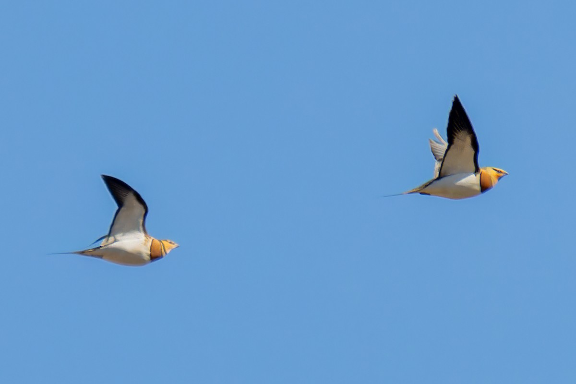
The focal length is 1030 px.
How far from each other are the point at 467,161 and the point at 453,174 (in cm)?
48

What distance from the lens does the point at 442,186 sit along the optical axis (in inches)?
985

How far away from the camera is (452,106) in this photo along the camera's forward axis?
78.7 feet

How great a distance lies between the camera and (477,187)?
83.0ft

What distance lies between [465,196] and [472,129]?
76.1 inches

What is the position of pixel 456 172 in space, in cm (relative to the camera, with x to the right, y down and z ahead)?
(412, -49, 2531)

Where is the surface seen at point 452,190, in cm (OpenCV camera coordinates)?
(400, -3, 2512)

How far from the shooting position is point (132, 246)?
23531mm

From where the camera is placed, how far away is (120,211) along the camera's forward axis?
23.4 meters

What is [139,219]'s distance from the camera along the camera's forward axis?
2367cm

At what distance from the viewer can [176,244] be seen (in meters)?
24.6

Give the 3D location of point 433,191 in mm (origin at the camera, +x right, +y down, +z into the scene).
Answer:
(3521, -17, 25062)

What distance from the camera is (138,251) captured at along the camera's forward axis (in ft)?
77.5

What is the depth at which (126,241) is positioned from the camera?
23.6m

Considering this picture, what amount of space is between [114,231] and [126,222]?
332 mm
